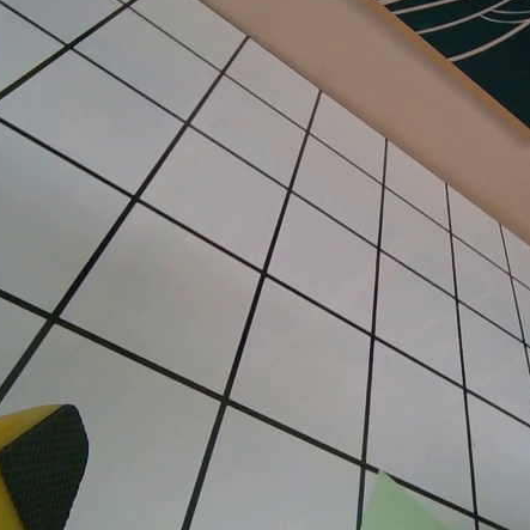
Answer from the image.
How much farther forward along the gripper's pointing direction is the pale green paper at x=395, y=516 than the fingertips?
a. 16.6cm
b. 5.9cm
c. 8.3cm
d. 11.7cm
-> d.
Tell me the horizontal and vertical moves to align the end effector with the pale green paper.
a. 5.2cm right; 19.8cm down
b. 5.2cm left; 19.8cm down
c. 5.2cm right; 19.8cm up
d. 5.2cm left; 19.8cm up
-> a.
